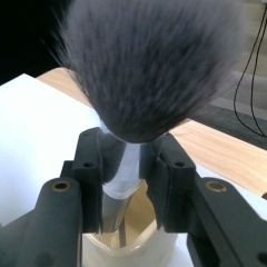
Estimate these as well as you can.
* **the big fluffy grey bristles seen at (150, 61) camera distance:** 0.06 m
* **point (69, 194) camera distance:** 0.06 m
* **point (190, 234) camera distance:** 0.08 m
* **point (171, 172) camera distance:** 0.08 m
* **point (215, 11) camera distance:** 0.06 m
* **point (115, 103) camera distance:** 0.07 m
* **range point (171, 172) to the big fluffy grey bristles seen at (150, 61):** 0.04 m
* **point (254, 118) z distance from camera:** 1.50 m
